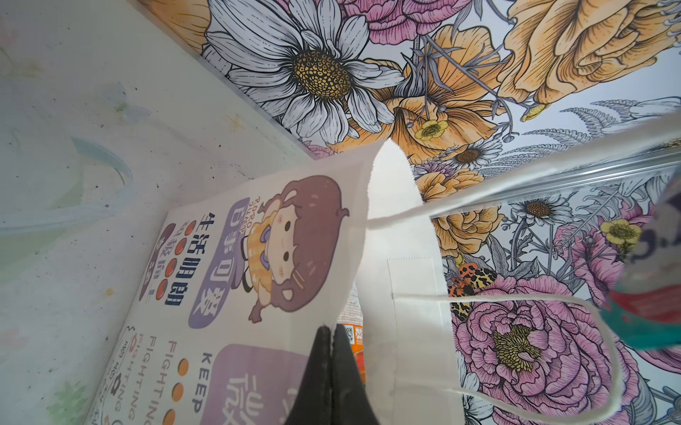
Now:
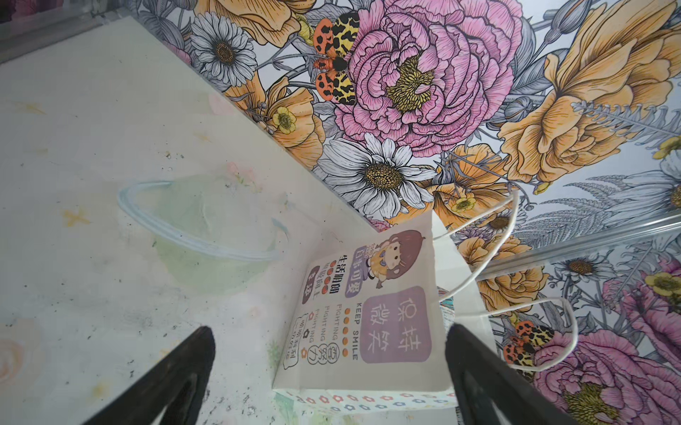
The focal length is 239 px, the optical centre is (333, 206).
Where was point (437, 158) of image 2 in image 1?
[408, 50]
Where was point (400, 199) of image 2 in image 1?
[348, 116]
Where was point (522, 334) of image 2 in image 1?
[465, 276]
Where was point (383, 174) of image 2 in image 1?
[323, 71]
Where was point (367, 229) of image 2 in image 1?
[302, 159]
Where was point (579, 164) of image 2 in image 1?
[595, 80]
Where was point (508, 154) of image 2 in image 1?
[511, 52]
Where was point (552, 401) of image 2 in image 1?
[481, 340]
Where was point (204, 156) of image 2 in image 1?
out of view
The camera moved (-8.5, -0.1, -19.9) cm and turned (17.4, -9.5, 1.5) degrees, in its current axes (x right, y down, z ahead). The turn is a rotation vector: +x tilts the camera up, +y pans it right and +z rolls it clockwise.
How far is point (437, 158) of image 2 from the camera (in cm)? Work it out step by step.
Same point in image 1: (408, 50)
Lens distortion: small, but non-square pixels can throw off triangulation
Depth by eye ≈ 58.8 cm
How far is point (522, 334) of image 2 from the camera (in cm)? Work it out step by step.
Same point in image 1: (465, 276)
Lens distortion: small, but non-square pixels can throw off triangulation
Depth by eye ≈ 74.3 cm
